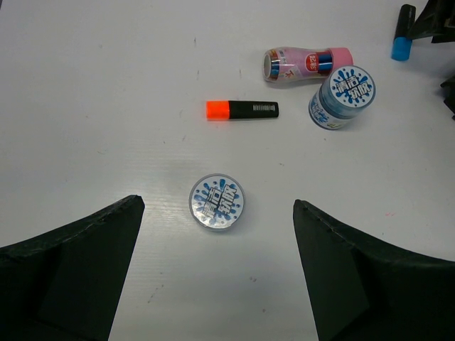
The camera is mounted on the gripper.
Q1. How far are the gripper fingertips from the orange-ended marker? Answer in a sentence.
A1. The separation between the fingertips and the orange-ended marker measures 262 mm.

